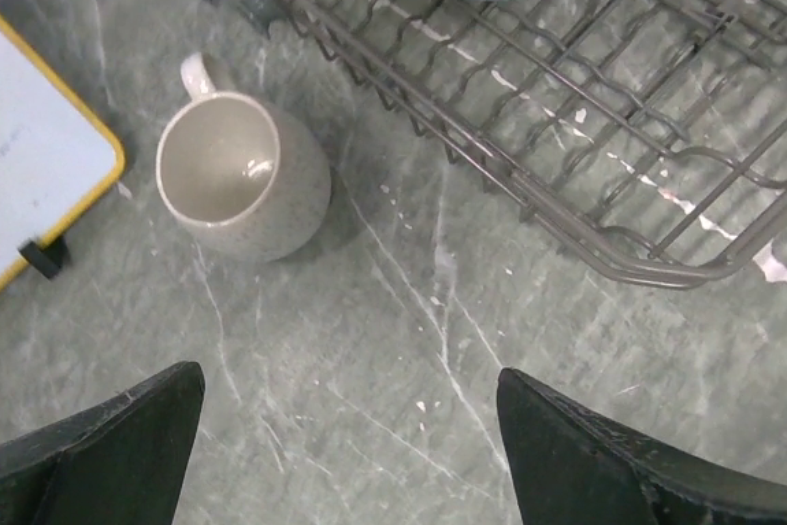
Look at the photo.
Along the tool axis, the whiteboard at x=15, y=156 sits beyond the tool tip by 242 millimetres.
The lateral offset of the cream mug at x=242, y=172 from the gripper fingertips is 82 millimetres left.
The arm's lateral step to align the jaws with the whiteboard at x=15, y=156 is 244 millimetres left.
